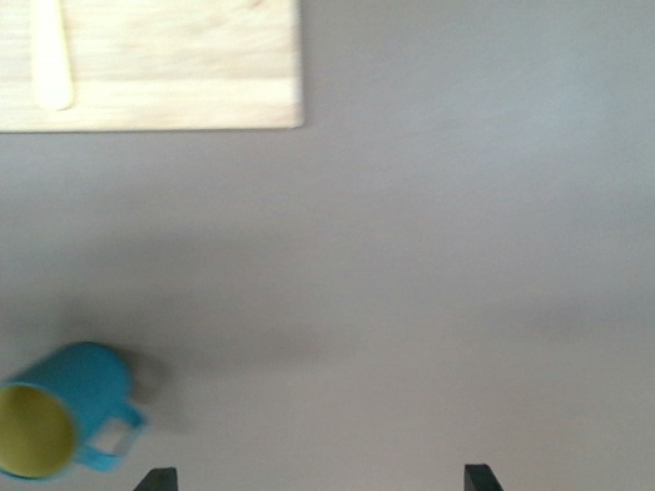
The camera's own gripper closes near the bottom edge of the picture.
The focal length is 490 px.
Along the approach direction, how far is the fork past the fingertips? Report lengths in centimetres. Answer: 22.6
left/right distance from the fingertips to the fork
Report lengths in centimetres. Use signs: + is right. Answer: -21.5
